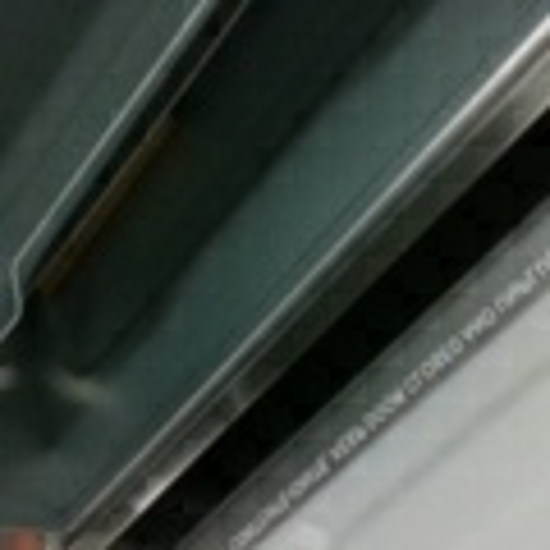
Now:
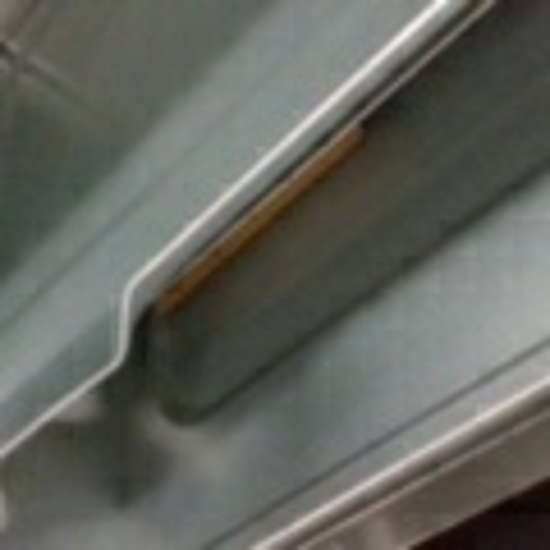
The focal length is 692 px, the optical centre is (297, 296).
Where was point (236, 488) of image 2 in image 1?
[132, 405]
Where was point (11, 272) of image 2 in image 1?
out of view
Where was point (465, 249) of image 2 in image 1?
[256, 198]
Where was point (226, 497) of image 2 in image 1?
[126, 413]
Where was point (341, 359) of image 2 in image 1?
[189, 295]
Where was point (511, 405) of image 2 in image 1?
[294, 295]
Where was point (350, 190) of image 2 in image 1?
[174, 168]
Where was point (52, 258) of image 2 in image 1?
out of view
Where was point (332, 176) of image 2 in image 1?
[159, 160]
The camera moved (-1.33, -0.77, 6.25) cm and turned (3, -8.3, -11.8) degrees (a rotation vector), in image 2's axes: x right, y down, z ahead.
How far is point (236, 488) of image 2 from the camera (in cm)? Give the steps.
In image 1: (132, 405)
Lens distortion: small
Without the rotation = (132, 405) rotated by (-3, 8.3, 11.8) degrees = (212, 414)
Parallax in y = 414 − 488 = -74 px
Pixels from centre = 414 − 296 = 118 px
Depth = (focal length × move down − pixels from centre × move ahead) / parallax = (692 × (-0.77) − 118 × 6.25) / (-74) = (-532.84 − 737.5) / (-74) = -1270.34 / (-74) = 17.2 cm
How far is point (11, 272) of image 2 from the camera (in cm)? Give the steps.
In image 1: out of view, so can't triangulate
Estimated depth ≈ 17.0 cm
